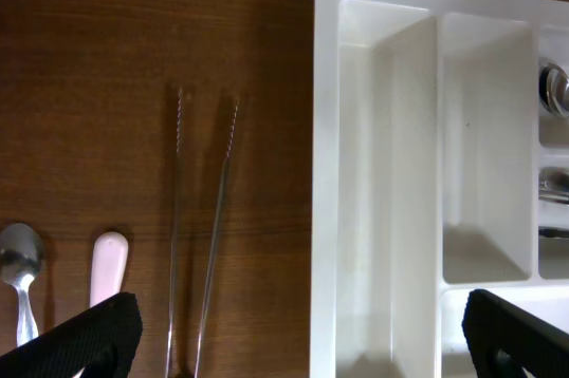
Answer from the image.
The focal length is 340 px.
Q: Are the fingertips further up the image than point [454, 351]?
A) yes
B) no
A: A)
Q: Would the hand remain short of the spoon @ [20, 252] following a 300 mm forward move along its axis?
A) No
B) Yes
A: A)
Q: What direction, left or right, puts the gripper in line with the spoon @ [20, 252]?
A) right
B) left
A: B)
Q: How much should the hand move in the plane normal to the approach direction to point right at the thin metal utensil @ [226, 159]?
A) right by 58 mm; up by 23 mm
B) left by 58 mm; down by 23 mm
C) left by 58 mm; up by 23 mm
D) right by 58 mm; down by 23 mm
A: B)
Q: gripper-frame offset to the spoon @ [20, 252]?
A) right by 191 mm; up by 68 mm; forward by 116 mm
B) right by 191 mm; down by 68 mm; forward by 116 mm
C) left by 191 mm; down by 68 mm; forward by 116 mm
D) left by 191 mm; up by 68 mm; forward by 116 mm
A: C)
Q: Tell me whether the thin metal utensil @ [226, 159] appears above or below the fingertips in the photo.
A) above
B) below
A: A)
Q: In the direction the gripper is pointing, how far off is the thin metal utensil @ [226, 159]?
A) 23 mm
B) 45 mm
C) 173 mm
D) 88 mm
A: C)
